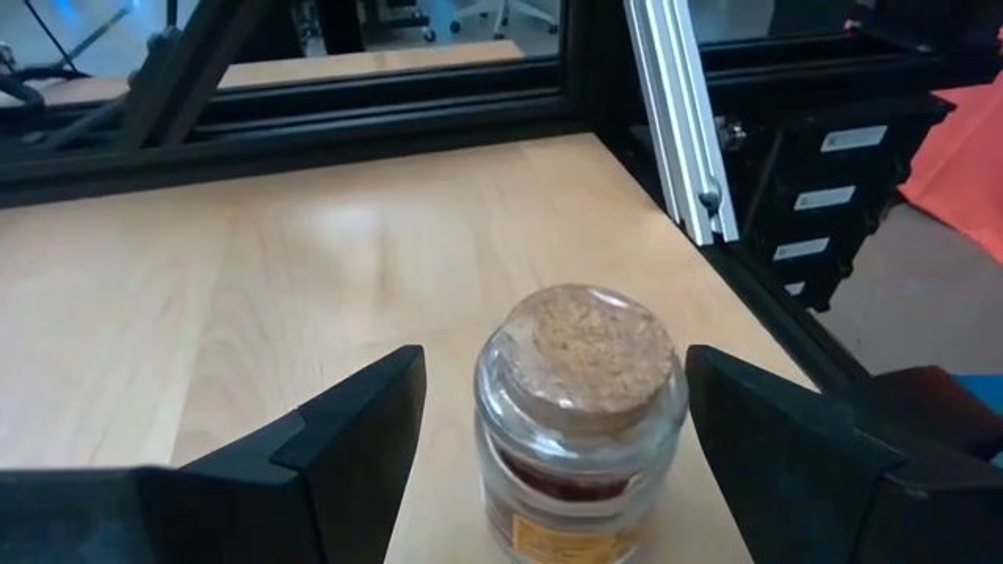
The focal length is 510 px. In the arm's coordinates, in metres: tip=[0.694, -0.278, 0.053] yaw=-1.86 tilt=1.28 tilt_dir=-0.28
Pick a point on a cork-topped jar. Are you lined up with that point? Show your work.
Cork-topped jar: pixel (580, 411)
Going straight down, the gripper lands at: (552, 375)
Error right in the picture ≈ 0.002 m
Error up in the picture ≈ -0.024 m
Picture right, in the arm's axes = (cos(yaw), sin(yaw)) = (cos(-1.86), sin(-1.86)) = (-0.285, -0.958)
Picture up, in the arm's axes = (-sin(yaw), cos(yaw)) = (0.958, -0.285)
Move = error right × picture right + error up × picture up = 0.002 × (-0.285, -0.958) + (-0.024) × (0.958, -0.285) = (-0.024, 0.005) m
Goal = tip + move = (0.694, -0.278) + (-0.024, 0.005) = (0.670, -0.273) m
Length of the move = √((-0.024)² + 0.005²) = 0.025 m
Lined up (within 0.02 m)? 0.025 ≥ 0.02, so no
